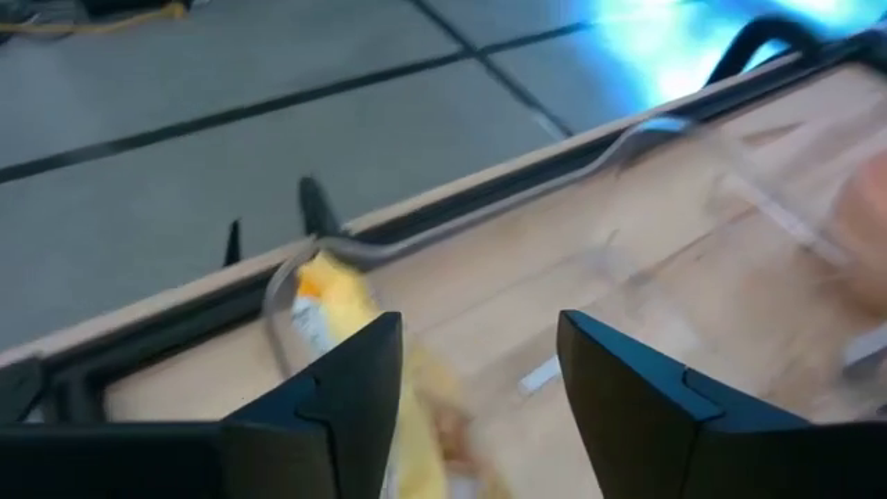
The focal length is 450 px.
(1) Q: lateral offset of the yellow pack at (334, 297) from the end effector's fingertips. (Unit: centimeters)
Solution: 5.2 to the left
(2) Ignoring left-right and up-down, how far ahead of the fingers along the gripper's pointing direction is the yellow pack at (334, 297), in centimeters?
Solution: 5.6
